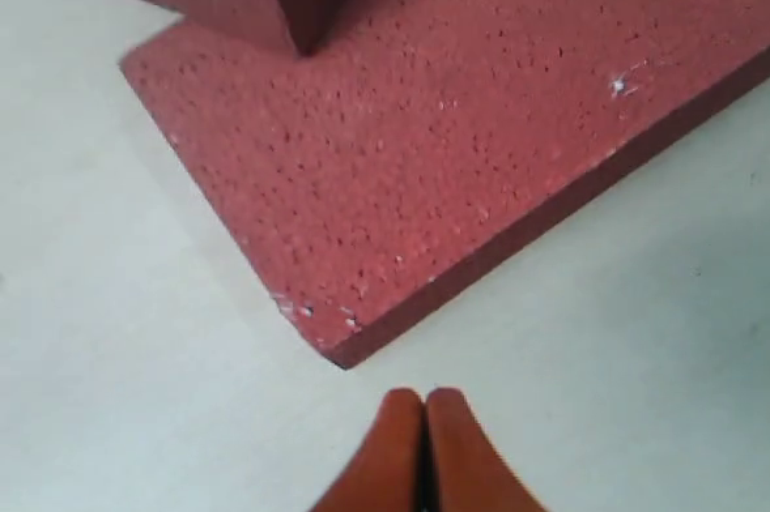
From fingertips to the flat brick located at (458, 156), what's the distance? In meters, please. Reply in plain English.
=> The Euclidean distance from the gripper fingertips to the flat brick located at (458, 156) is 0.093 metres.
